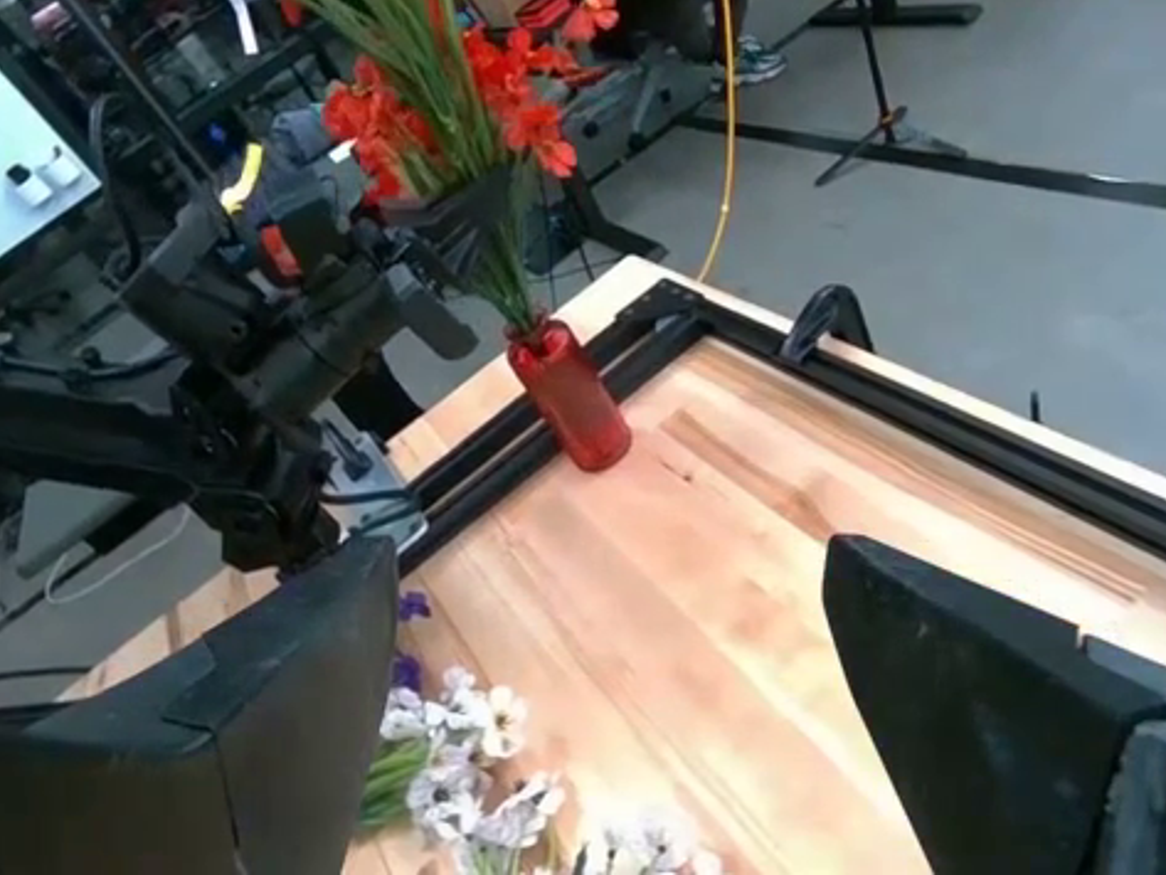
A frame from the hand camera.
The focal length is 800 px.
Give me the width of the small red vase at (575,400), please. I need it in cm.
To fit around the small red vase at (575,400), the fingers should spread 5.0 centimetres.

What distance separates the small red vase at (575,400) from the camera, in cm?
Seen from the camera, the small red vase at (575,400) lies at a depth of 55.1 centimetres.

